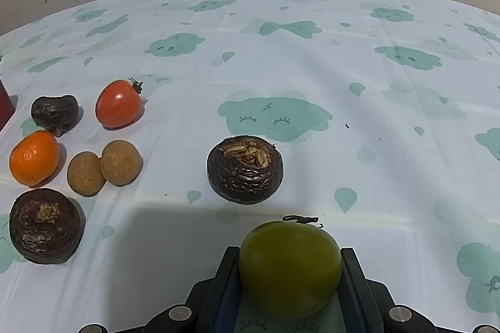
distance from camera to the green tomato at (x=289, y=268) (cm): 9.7
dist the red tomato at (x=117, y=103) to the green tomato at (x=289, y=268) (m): 0.156
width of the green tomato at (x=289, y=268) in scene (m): 0.036
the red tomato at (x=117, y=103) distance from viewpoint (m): 0.173
